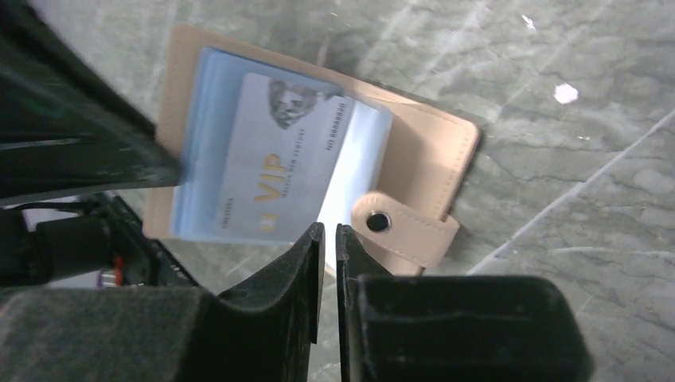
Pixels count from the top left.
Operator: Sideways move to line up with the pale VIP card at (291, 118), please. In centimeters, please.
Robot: left by 1.6
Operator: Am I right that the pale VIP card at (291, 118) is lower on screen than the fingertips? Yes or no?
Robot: No
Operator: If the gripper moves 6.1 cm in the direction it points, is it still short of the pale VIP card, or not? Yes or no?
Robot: No
